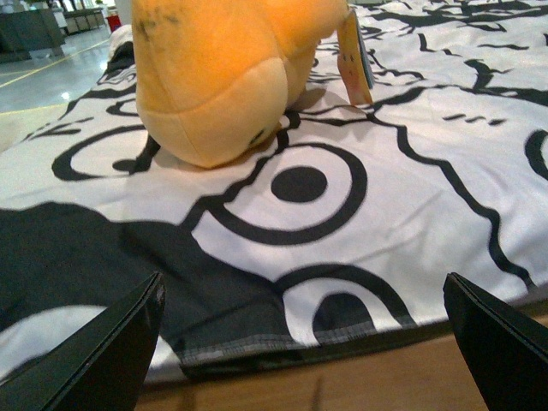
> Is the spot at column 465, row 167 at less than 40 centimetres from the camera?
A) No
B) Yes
B
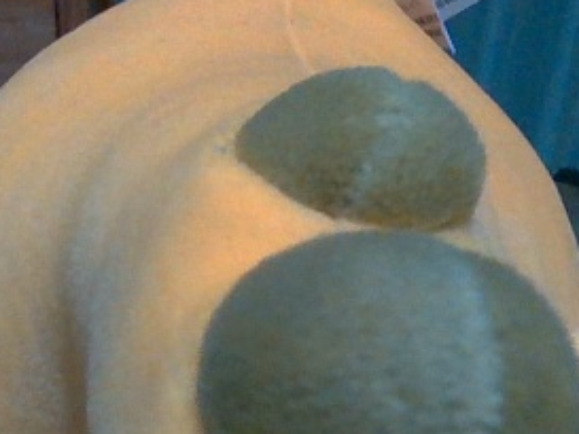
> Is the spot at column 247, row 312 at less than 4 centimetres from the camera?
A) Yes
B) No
B
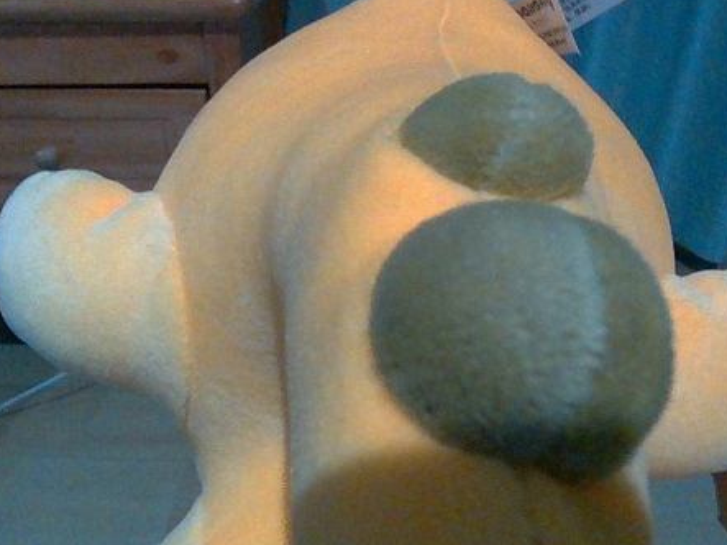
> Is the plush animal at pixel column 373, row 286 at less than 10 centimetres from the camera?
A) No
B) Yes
B
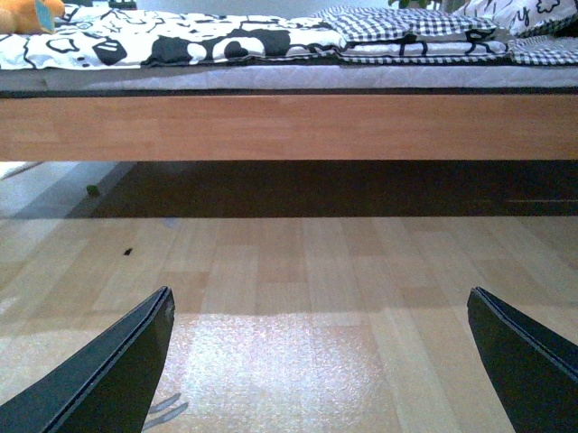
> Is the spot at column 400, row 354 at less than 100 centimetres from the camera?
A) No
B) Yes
B
